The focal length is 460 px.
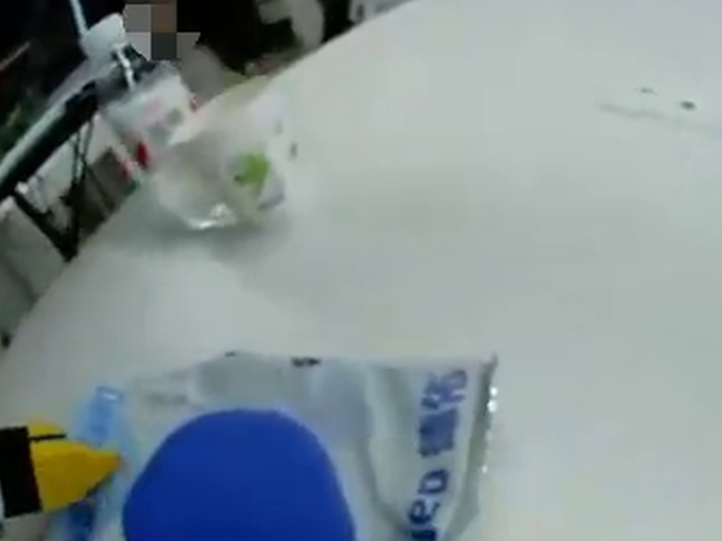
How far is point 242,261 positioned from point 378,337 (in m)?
0.123

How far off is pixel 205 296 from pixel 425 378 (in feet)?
0.568

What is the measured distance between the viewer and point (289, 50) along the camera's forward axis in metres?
3.923

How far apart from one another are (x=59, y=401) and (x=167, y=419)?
5.78 inches

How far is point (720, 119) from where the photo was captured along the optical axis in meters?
0.229

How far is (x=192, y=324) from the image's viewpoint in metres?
0.255

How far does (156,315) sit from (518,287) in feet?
0.733

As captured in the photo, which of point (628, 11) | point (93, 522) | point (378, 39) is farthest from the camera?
point (378, 39)

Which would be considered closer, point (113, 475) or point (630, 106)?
point (113, 475)

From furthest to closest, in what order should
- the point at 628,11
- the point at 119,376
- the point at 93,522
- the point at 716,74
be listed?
the point at 628,11 → the point at 716,74 → the point at 119,376 → the point at 93,522

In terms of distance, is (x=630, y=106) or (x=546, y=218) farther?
(x=630, y=106)

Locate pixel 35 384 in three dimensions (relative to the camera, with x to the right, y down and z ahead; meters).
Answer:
(-0.276, 0.074, 0.305)

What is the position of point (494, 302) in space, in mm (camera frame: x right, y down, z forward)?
(55, 12, 183)

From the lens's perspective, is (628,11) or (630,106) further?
(628,11)

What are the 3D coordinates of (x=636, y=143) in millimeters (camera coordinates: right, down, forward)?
(158, -86, 232)

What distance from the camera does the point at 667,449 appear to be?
4.51 inches

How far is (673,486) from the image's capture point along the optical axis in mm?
106

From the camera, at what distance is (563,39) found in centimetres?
39.1

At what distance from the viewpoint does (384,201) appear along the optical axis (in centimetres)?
26.7

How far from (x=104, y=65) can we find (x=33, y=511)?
26.5 cm

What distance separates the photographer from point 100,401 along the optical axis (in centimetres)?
20.8

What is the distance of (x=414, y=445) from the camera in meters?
0.129
